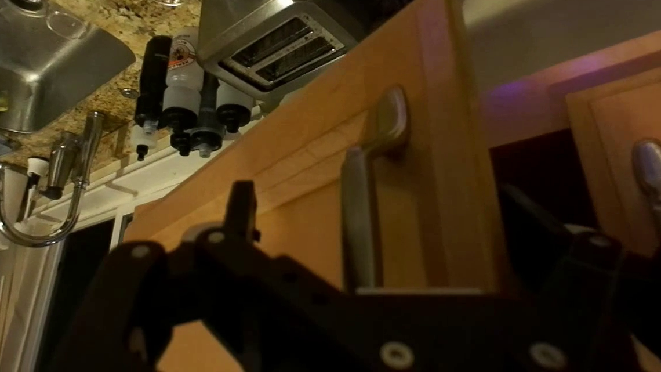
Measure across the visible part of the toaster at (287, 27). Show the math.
True size: about 28.0 cm
Edge pixels: (199, 27), (369, 27)
Size in pixels = 369 - 199 = 170 px
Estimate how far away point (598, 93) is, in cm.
21.2
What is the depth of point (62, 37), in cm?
134.2
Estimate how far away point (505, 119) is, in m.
0.260
